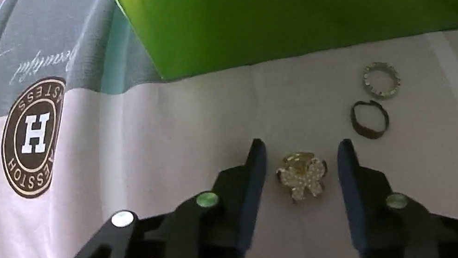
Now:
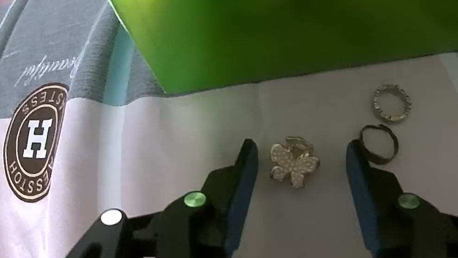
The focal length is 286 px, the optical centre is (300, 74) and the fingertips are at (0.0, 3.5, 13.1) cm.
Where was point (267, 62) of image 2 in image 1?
[261, 44]
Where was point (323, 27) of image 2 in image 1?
[313, 8]
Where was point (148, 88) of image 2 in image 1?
[146, 75]
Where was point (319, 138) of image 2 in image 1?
[314, 119]
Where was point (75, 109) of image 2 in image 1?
[74, 100]
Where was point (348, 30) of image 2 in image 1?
[336, 10]
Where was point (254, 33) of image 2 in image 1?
[248, 15]
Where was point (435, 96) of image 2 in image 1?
[423, 73]
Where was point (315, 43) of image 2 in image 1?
[306, 25]
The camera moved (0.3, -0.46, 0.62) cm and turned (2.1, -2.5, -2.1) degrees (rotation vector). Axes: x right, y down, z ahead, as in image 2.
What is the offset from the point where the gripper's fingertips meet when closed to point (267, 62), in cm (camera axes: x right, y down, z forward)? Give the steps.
Match in image 1: (261, 44)
Lens distortion: small
Corrected for the turn = (261, 44) rotated by (-2.1, 2.5, 2.1) degrees = (275, 54)
Disparity in x = 275 − 267 = 8 px, too small to triangulate
Depth by eye ≈ 13.9 cm
Right of the camera = (x − centre x) × depth ÷ focal length = (267 − 300) × 13.9 ÷ 286 = -1.6 cm
Down from the camera = (y − centre y) × depth ÷ focal length = (62 − 74) × 13.9 ÷ 286 = -0.6 cm
Offset = (right, down, depth) − fingertips = (-1.6, -0.6, 13.9) − (0.0, 3.5, 13.1) = (-1.6, -4.1, 0.8) cm
Between the fingers? no
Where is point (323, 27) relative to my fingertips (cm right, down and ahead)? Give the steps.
Match in image 1: (313, 8)
Lens distortion: small
Corrected for the turn = (313, 8) rotated by (-2.1, 2.5, 2.1) degrees = (328, 20)
Disparity in y = 20 − 27 = -7 px, too small to triangulate
Depth by eye ≈ 12.5 cm
Right of the camera = (x − centre x) × depth ÷ focal length = (323 − 300) × 12.5 ÷ 286 = 1.0 cm
Down from the camera = (y − centre y) × depth ÷ focal length = (27 − 74) × 12.5 ÷ 286 = -2.1 cm
Offset = (right, down, depth) − fingertips = (1.0, -2.1, 12.5) − (0.0, 3.5, 13.1) = (1.0, -5.6, -0.6) cm
Between the fingers? no
